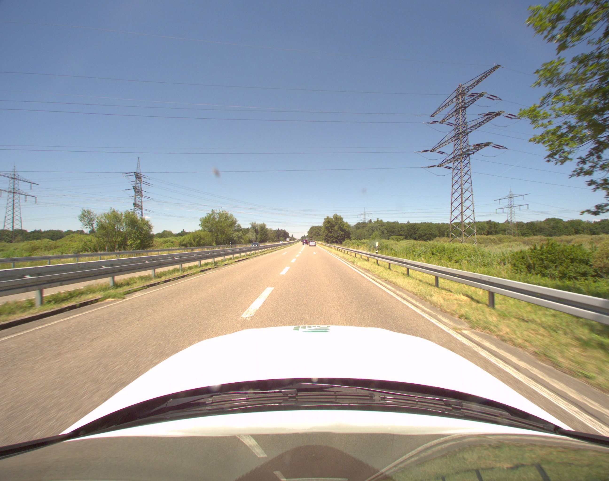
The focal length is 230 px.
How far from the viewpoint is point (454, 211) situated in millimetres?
32529

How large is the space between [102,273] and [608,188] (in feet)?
43.5

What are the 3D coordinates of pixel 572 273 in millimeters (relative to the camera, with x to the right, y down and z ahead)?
(17493, 2252, 15091)

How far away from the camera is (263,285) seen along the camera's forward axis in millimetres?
7909

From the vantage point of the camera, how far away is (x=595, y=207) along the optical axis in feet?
19.3

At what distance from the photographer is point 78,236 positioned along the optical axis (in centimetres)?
3415

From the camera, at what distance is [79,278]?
6.25m

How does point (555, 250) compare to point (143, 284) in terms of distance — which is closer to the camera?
point (143, 284)

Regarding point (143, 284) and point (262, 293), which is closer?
point (262, 293)

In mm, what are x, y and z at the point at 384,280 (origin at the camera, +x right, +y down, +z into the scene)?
(2849, 1528, 8529)

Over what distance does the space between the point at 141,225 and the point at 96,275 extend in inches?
1422

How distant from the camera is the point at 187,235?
56580 millimetres

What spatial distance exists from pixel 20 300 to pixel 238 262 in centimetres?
1136

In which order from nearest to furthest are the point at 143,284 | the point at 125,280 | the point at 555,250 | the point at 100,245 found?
the point at 143,284 < the point at 125,280 < the point at 555,250 < the point at 100,245

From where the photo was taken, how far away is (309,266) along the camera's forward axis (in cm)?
1315

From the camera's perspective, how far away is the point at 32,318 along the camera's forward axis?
183 inches

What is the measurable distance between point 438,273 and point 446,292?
634mm

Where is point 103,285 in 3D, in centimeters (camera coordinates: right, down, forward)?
(-707, 158, 783)

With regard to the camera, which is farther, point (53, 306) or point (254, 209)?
point (254, 209)

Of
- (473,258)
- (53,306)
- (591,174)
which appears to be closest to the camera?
(53,306)

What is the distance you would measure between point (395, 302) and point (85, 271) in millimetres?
9229

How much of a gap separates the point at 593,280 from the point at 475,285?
51.8 ft

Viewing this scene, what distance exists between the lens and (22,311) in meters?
4.92
